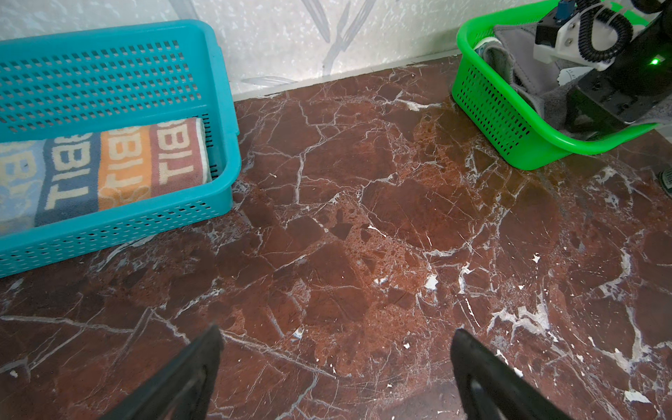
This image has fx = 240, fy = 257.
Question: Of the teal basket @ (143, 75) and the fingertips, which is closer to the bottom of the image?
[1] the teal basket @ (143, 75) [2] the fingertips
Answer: [2] the fingertips

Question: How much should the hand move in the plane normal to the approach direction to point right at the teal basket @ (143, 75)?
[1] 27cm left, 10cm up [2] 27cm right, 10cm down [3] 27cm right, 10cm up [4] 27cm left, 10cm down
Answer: [1] 27cm left, 10cm up

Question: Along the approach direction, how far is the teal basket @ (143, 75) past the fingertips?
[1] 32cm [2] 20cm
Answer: [1] 32cm

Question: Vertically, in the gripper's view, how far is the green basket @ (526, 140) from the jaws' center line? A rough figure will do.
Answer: 2cm up

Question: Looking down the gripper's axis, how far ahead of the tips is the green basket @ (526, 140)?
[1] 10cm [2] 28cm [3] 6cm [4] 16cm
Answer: [2] 28cm

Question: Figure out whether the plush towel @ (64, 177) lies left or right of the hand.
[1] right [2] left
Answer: [2] left

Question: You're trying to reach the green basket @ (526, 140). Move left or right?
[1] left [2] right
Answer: [2] right

